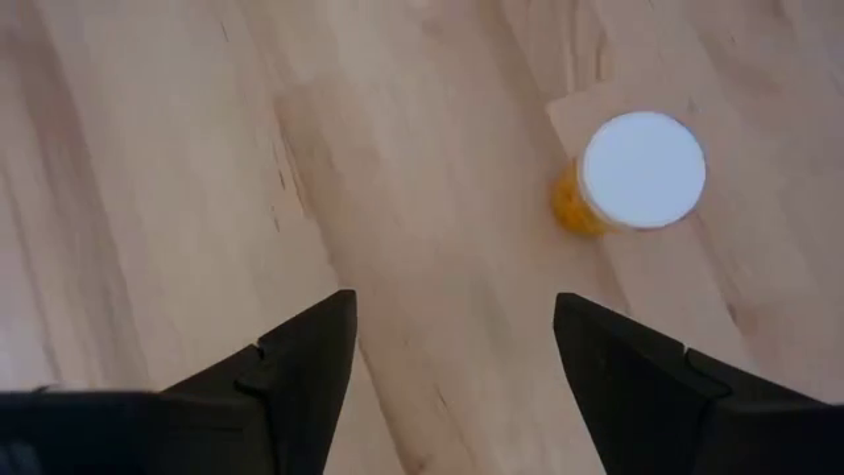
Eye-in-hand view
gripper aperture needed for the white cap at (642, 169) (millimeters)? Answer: Approximately 48 mm.
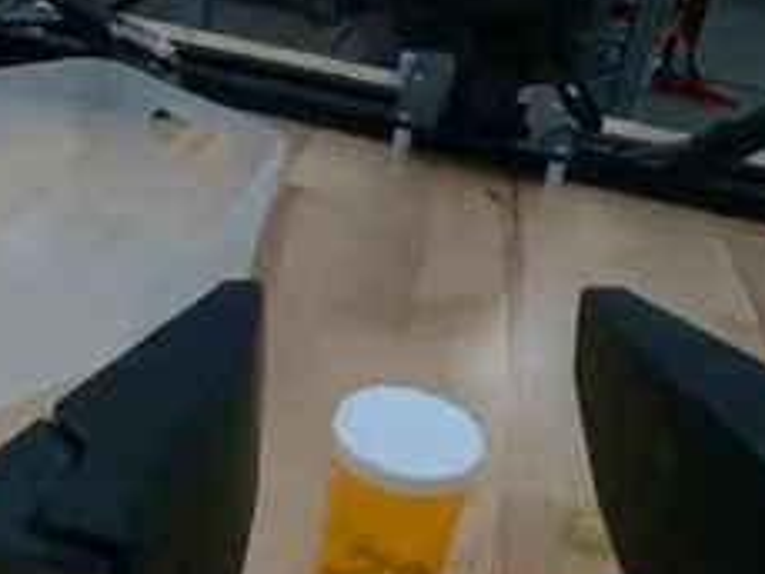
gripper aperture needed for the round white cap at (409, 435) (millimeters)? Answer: Approximately 44 mm.
